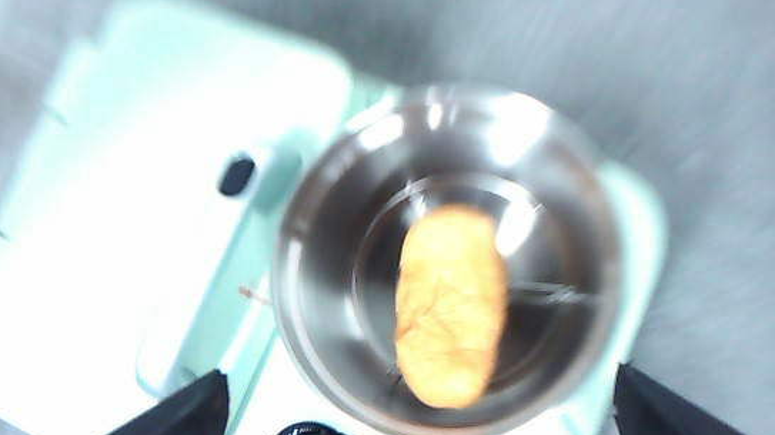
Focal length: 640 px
The smooth orange-brown oblong potato near (453,305) lies ahead of the gripper tips, along the gripper axis, by 14.3 centimetres.
